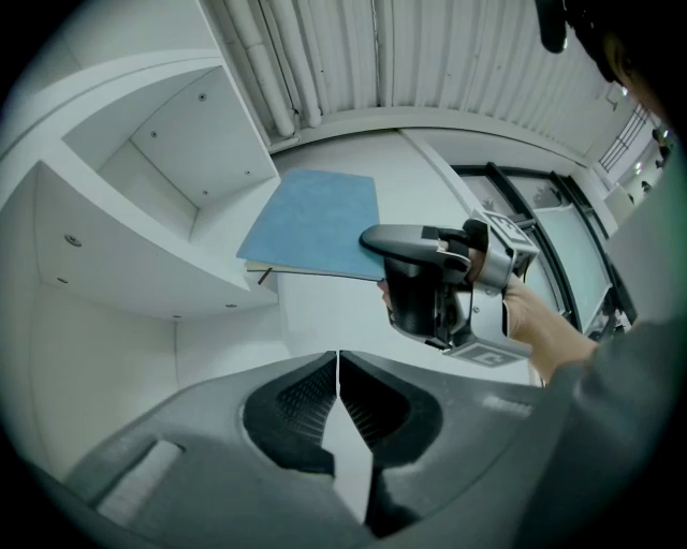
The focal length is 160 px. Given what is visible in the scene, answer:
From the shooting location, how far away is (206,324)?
22.2 cm

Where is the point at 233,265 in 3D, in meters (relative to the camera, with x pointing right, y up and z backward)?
(-0.196, 0.013, -0.263)

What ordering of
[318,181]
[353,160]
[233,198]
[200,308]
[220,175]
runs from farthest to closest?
1. [353,160]
2. [233,198]
3. [220,175]
4. [318,181]
5. [200,308]

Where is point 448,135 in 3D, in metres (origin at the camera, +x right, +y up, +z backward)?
(0.855, 1.100, -0.925)

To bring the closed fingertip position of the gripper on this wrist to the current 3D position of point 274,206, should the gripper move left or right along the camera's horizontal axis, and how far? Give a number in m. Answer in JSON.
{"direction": "left", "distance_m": 0.100}

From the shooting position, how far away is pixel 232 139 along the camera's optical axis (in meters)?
0.228

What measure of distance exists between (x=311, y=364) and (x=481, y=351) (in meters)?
0.129

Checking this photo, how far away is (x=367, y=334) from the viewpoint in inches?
20.09

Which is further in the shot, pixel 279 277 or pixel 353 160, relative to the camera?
pixel 353 160

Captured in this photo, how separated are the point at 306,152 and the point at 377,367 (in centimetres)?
126.0

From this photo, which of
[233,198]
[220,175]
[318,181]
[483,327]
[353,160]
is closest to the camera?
[483,327]

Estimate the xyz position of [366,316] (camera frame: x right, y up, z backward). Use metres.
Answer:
(0.084, -0.151, -0.531)

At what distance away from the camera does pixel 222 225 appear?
0.304 metres

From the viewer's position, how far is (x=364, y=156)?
0.863 meters

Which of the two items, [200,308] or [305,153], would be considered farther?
[305,153]

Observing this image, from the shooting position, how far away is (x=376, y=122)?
87.7cm

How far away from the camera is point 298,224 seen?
0.186m

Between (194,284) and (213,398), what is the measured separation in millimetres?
120

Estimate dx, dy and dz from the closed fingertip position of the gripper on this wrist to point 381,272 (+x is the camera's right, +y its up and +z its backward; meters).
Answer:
(0.030, 0.053, -0.043)

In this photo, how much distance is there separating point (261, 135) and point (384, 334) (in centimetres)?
111.9

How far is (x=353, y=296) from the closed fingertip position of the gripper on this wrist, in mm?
454

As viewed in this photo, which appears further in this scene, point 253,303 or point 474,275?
point 253,303

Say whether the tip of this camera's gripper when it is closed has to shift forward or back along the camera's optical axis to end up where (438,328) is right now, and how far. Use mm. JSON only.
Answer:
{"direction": "forward", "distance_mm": 30}

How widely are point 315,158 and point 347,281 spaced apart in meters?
0.857

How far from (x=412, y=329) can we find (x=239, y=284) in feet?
0.587

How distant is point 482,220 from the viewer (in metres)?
0.131

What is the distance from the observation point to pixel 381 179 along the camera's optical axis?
30.11 inches
